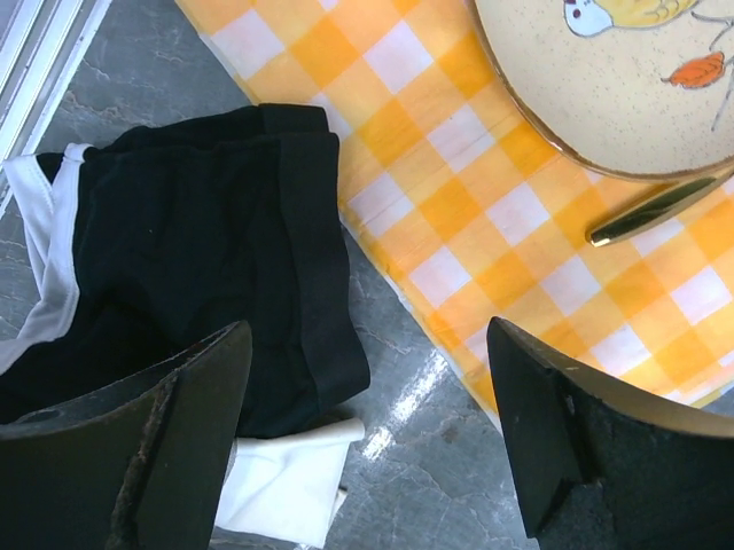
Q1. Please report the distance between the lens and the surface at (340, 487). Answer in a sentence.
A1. Relative to the camera, the surface at (340, 487) sits at a depth of 28.1 centimeters.

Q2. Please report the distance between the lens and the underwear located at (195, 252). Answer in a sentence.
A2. Relative to the camera, the underwear located at (195, 252) sits at a depth of 18.5 centimeters.

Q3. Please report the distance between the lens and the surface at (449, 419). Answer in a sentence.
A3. Relative to the camera, the surface at (449, 419) sits at a depth of 26.9 centimeters.

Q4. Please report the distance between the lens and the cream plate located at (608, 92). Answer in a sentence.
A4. Relative to the camera, the cream plate located at (608, 92) sits at a depth of 21.7 centimeters.

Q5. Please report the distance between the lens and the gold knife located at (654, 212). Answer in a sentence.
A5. Relative to the camera, the gold knife located at (654, 212) sits at a depth of 23.4 centimeters.

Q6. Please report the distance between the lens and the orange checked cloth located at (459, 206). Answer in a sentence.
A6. Relative to the camera, the orange checked cloth located at (459, 206) sits at a depth of 23.5 centimeters.

